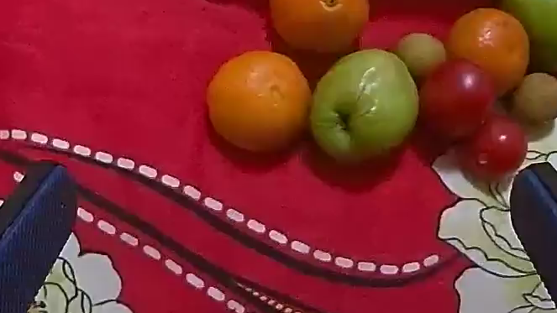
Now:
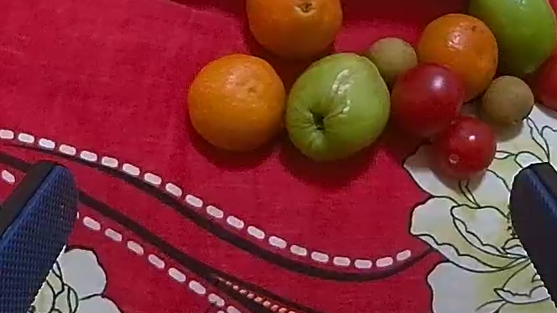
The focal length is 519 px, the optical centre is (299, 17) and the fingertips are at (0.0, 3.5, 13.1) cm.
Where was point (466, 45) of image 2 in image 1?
[497, 41]
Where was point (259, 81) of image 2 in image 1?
[282, 79]
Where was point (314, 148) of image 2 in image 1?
[339, 148]
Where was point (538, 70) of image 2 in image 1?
out of view
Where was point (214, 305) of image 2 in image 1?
[233, 312]
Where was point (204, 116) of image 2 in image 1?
[225, 115]
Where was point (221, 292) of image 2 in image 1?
[240, 298]
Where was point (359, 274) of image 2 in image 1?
[384, 280]
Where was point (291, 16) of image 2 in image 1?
[316, 10]
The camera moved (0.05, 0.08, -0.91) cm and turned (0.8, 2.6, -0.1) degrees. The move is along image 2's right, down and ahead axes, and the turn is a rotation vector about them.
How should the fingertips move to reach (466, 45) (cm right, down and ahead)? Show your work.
Same point in image 1: (497, 41)
Lens distortion: small
Without the rotation = (497, 41) rotated by (-0.8, -2.6, 0.1) degrees = (471, 48)
Shift in x = 471 − 466 = 5 px, too small to triangulate
Depth ≈ 22.6 cm
Right of the camera ≈ 7.6 cm
Down from the camera ≈ 1.3 cm
Offset = (right, down, depth) − fingertips = (7.6, 1.3, 22.6) − (0.0, 3.5, 13.1) = (7.6, -2.2, 9.5) cm
Between the fingers? no
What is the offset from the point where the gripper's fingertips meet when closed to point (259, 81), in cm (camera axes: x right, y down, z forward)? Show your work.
Same point in image 1: (282, 79)
Lens distortion: small
Without the rotation = (282, 79) rotated by (-0.8, -2.6, 0.1) degrees = (258, 86)
Shift in y = 86 − 81 = 5 px, too small to triangulate
Depth ≈ 19.9 cm
Right of the camera = (x − centre x) × depth / focal length = (259 − 299) × 19.9 / 519 = -1.5 cm
Down from the camera = (y − centre y) × depth / focal length = (81 − 17) × 19.9 / 519 = 2.5 cm
Offset = (right, down, depth) − fingertips = (-1.5, 2.5, 19.9) − (0.0, 3.5, 13.1) = (-1.5, -1.0, 6.8) cm
Between the fingers? no
